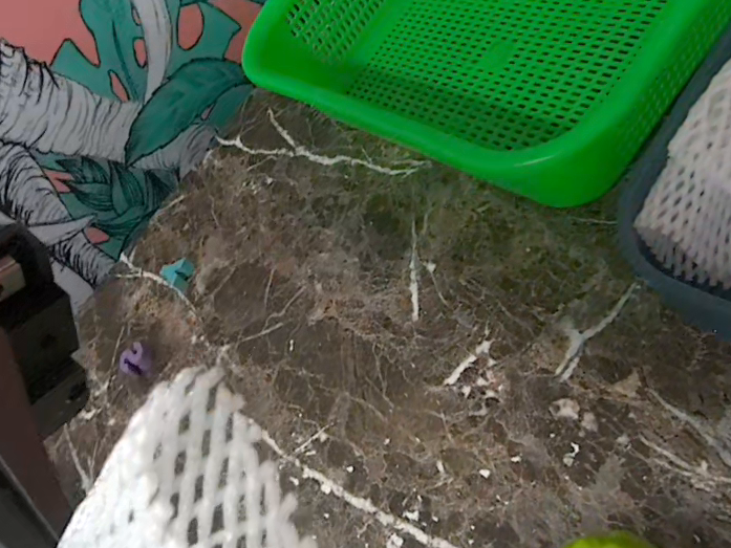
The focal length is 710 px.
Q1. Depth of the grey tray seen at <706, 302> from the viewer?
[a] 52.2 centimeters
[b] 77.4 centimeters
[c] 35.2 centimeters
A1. c

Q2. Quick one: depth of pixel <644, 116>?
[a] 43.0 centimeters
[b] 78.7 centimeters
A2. a

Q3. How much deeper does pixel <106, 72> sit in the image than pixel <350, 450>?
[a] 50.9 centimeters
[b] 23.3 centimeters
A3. b

